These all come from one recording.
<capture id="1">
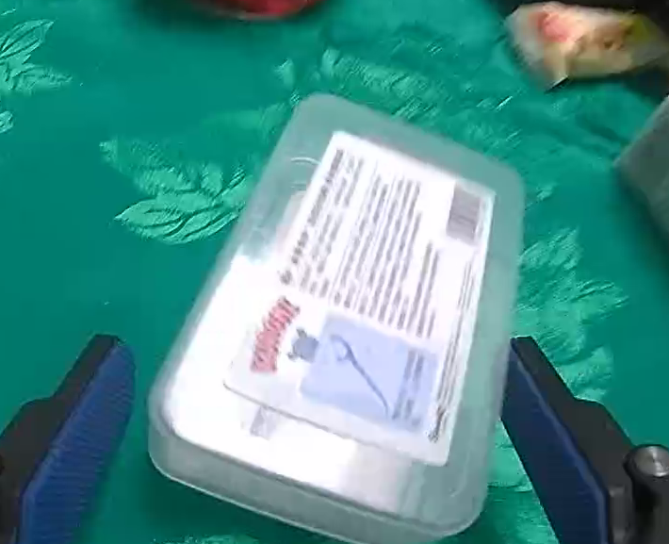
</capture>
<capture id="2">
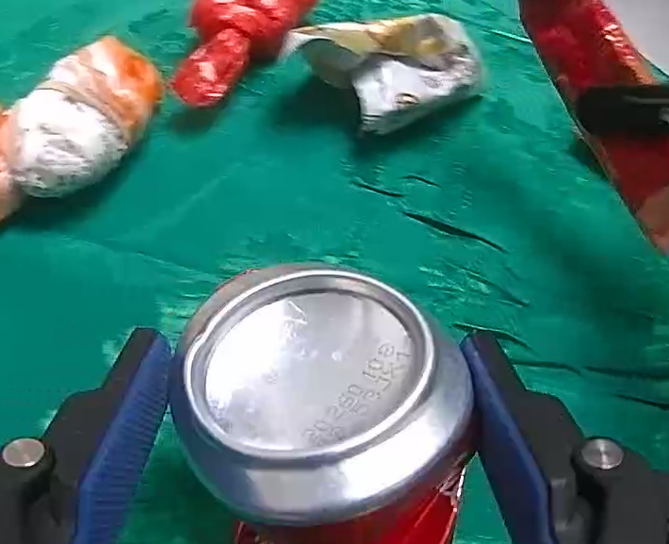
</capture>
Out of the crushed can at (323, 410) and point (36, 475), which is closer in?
point (36, 475)
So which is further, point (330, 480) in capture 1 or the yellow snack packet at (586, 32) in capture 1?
the yellow snack packet at (586, 32) in capture 1
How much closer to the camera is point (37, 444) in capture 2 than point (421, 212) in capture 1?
1.6 inches
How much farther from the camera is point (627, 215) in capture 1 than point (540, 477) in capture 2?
4.1 inches
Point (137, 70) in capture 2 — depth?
around 8.3 inches
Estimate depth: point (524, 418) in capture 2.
around 3.6 inches
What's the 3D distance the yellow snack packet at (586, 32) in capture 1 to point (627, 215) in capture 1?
around 3.1 inches
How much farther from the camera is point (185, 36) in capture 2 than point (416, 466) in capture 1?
7.2 inches
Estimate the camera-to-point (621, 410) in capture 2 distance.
around 7.3 inches
